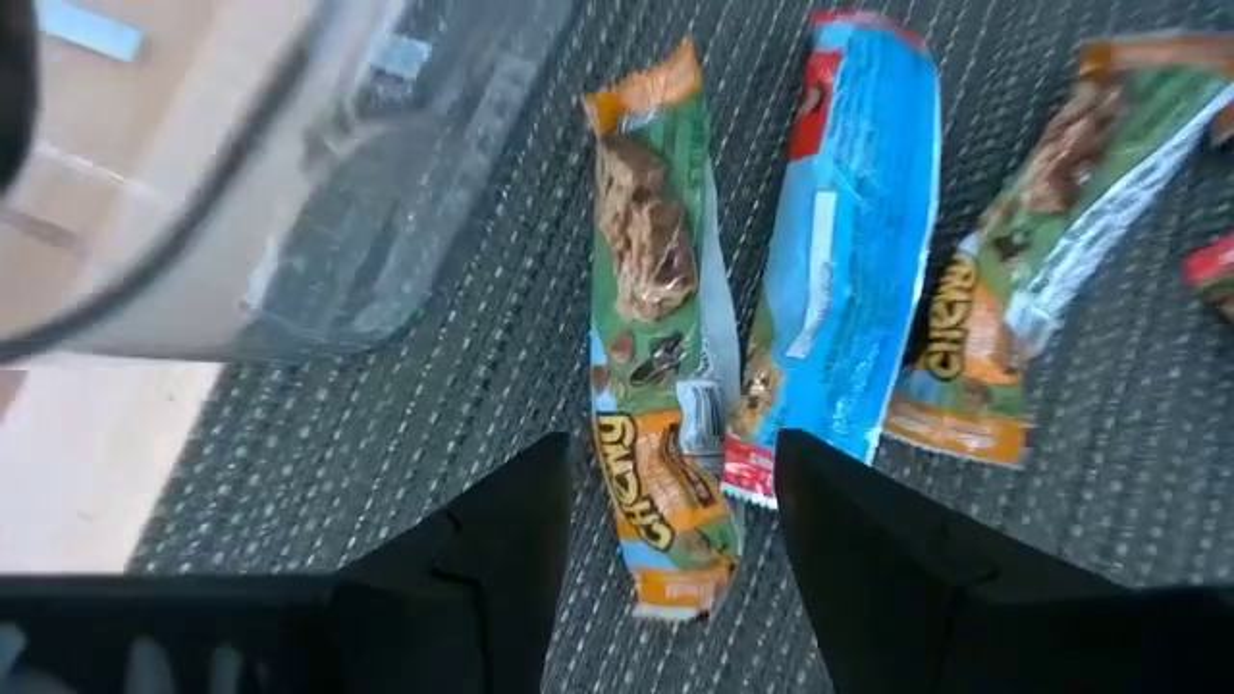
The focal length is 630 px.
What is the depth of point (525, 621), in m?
0.074
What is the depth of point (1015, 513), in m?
0.170
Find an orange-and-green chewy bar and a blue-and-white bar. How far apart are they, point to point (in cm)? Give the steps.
Orange-and-green chewy bar: pixel (656, 434), depth ≈ 14.5 cm
Blue-and-white bar: pixel (849, 253), depth ≈ 15.3 cm
Difference in the image plane ≈ 6.5 cm
Depth difference = 15.3 - 14.5 = 0.8 cm
Total distance = √(difference in the image plane² + depth difference²) = √(6.5² + 0.8²) = 6.5 cm
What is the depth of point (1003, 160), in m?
0.180
